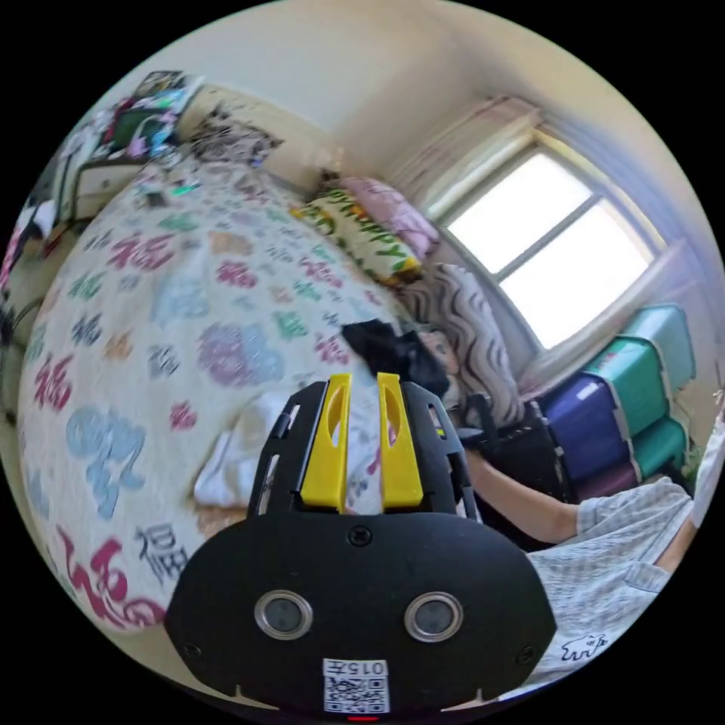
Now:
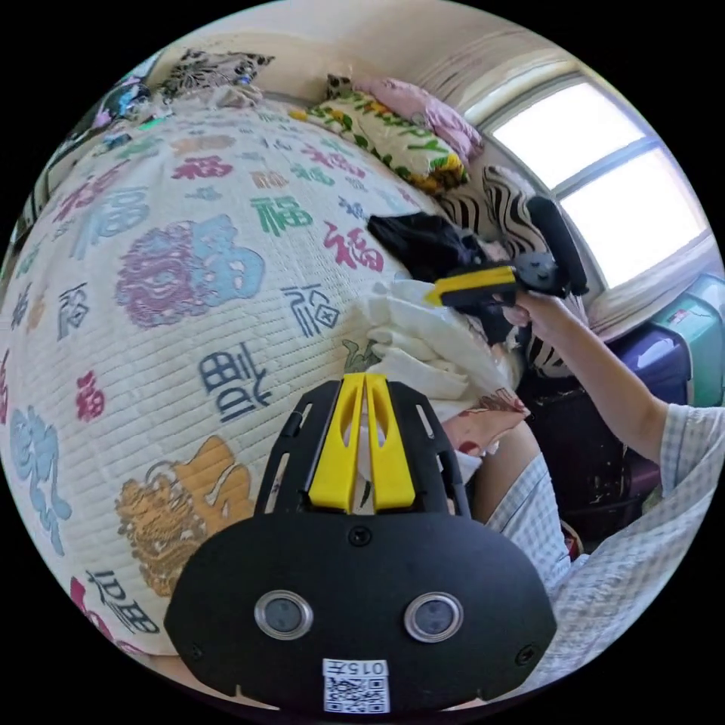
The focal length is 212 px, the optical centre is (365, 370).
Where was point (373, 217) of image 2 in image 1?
[344, 325]
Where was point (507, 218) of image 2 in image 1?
[447, 311]
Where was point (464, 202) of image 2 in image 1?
[417, 296]
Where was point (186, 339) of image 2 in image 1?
[249, 397]
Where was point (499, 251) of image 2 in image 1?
[439, 339]
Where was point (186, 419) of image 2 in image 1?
[249, 435]
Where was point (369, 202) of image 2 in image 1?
[343, 311]
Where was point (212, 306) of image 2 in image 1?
[260, 382]
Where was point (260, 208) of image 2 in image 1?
[279, 321]
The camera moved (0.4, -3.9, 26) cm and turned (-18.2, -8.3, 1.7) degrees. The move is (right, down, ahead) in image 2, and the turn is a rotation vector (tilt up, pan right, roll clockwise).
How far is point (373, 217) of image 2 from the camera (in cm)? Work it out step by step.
In image 1: (344, 325)
Lens distortion: too large to triangulate
Depth by eye ≈ 41.0 cm
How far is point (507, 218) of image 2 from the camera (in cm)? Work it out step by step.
In image 1: (447, 311)
Lens distortion: too large to triangulate
Depth by eye ≈ 65.4 cm
